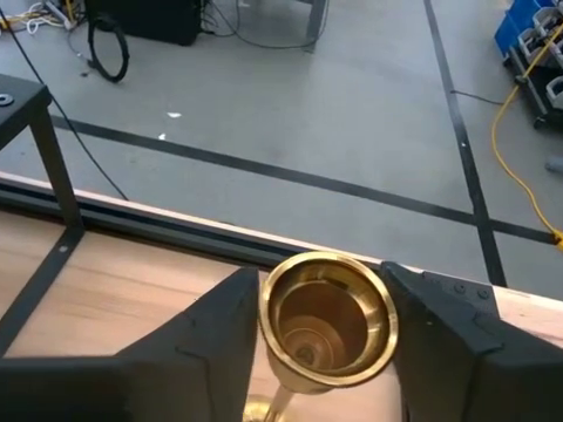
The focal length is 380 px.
<question>Pixel [395, 27] is how far from the camera? (in cm) A rough figure will do.</question>
<answer>Estimated at 293 centimeters.</answer>
<question>Let me know the depth of pixel [432, 263]. (in cm) A rough figure will do.</question>
<answer>It's about 146 centimeters away.</answer>
<question>What is the distance between the camera and the candlestick holder at [324, 315]? (in cm) A rough figure will do.</question>
<answer>I'd estimate 10 centimeters.</answer>
<question>Depth reading at pixel [46, 100]? (in cm) A rough figure will do.</question>
<answer>Pixel [46, 100] sits about 23 centimeters away.</answer>
<question>How far does pixel [374, 375] lie from the point of view of this shot? (in cm) A rough figure will do.</question>
<answer>Its depth is about 8 centimeters.</answer>
<question>How much distance lies between the candlestick holder at [324, 315] and pixel [291, 46], point to point? (in cm) A rough figure will do.</question>
<answer>Looks like 259 centimeters.</answer>
<question>How far apart are pixel [224, 62] and pixel [162, 69] in real space, point to point? (in cm) A rough figure will do.</question>
<answer>~36 centimeters</answer>
<question>Work out how far pixel [224, 62] is from the camera's viewpoint. (in cm) A rough figure will do.</question>
<answer>Estimated at 219 centimeters.</answer>
